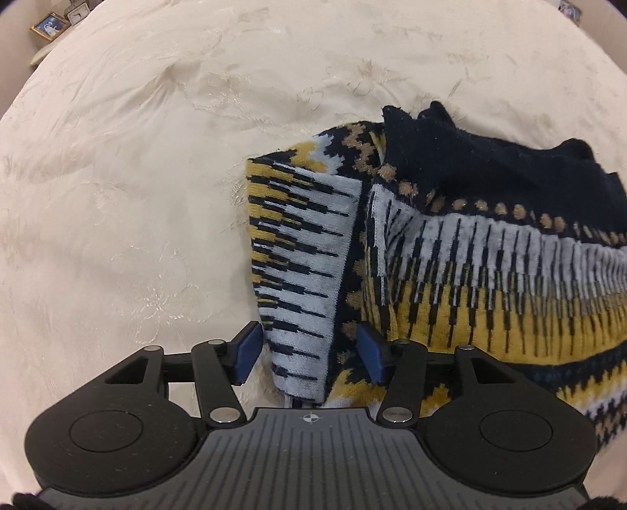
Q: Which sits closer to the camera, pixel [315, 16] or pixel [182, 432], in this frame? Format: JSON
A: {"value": "pixel [182, 432]"}
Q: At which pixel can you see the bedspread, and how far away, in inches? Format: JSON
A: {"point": [137, 177], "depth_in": 7.5}
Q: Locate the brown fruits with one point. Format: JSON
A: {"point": null}
